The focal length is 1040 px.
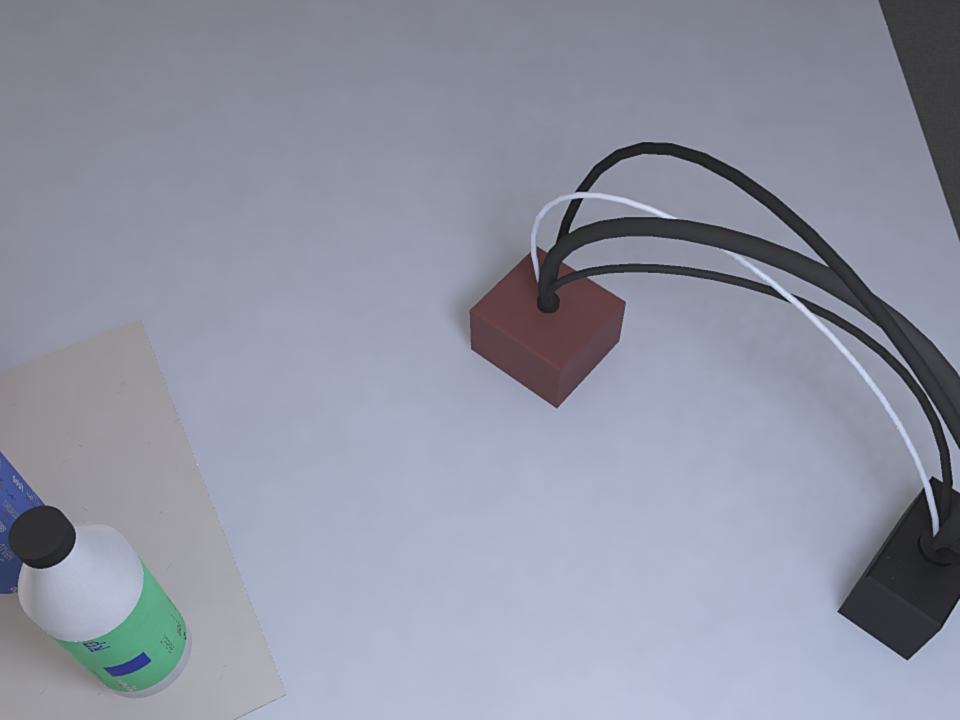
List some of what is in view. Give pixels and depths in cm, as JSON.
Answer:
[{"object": "bottle", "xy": [99, 602], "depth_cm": 56.6}]

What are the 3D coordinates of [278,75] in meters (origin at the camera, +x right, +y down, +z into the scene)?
(-0.196, -0.277, 1.008)

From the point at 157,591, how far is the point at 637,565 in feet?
1.053

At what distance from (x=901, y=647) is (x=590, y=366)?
0.959 ft

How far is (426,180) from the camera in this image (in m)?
0.930

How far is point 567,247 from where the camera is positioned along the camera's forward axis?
0.692 m

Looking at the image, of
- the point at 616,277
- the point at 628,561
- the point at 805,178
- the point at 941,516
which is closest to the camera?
the point at 941,516

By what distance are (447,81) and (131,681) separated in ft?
2.021

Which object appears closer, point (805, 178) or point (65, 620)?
point (65, 620)

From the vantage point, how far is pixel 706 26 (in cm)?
103.9

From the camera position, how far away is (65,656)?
0.694 metres

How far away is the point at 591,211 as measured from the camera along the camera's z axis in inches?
35.69

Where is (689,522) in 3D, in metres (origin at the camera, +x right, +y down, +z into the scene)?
(0.150, 0.117, 0.743)

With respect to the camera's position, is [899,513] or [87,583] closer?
[87,583]

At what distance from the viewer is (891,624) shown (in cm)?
66.7

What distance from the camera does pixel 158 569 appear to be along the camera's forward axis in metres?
0.727

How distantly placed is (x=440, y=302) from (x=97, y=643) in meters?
0.385

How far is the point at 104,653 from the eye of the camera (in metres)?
0.603
